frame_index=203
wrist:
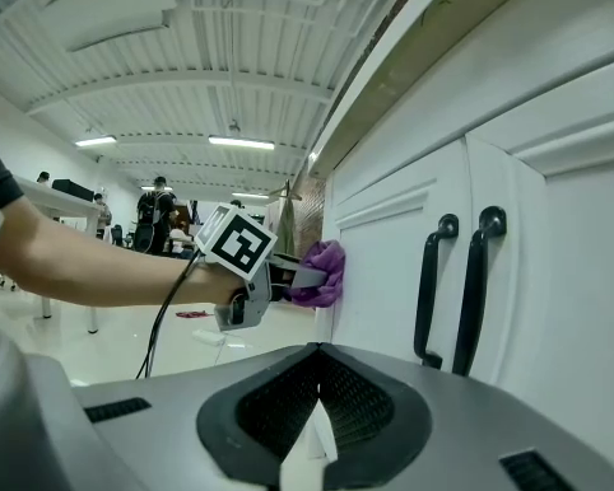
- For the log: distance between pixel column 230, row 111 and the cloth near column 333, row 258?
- 362.3 cm.
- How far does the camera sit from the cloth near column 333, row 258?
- 30.6 cm.
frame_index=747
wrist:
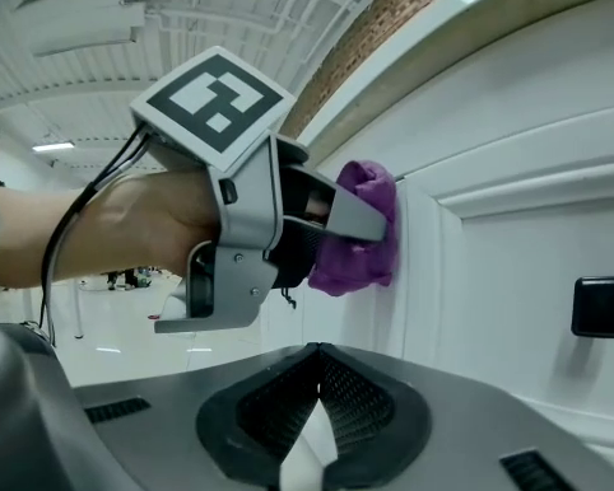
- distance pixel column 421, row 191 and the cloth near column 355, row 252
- 7.9 cm.
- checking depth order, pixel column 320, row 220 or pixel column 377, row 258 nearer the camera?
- Pixel column 320, row 220.
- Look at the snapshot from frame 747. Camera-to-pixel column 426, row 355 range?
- 13.1 cm.
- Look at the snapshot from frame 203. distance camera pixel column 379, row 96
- 19.1 cm.
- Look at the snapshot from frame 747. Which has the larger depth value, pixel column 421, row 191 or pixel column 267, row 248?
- Pixel column 421, row 191.
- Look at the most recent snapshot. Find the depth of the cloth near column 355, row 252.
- 15.5 cm.
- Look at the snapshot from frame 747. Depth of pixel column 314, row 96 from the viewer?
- 154.1 cm.
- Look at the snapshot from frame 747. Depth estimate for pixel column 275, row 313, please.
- 53.8 cm.
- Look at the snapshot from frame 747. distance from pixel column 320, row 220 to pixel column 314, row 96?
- 195.4 cm.
